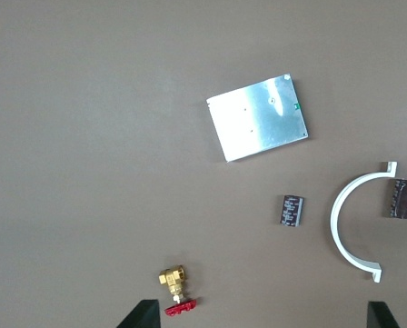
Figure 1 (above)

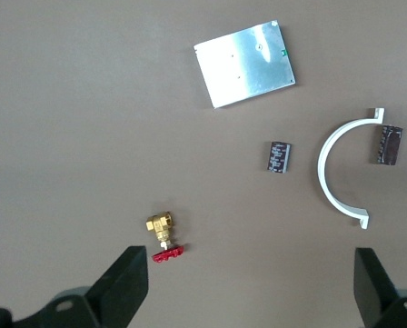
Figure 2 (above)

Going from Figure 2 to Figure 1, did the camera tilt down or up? up
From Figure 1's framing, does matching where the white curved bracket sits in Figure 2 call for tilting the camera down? yes
